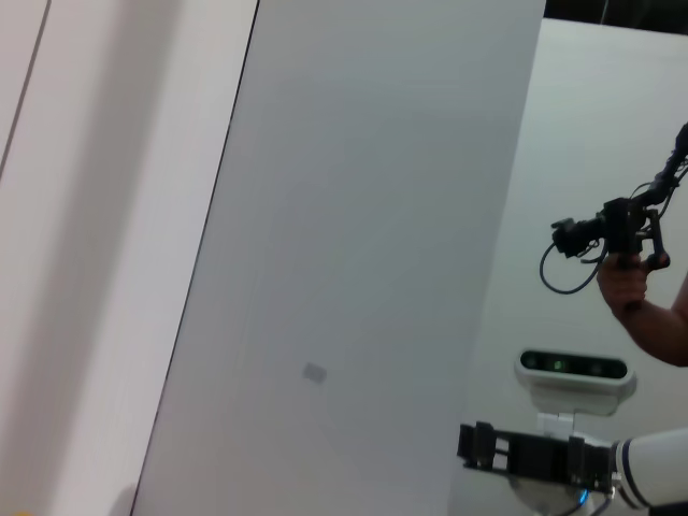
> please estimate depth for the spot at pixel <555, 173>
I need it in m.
2.811
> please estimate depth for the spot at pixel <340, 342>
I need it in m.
0.881
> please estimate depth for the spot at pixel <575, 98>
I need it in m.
2.873
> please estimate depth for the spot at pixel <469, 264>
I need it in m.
0.879
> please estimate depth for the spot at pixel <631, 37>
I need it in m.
2.893
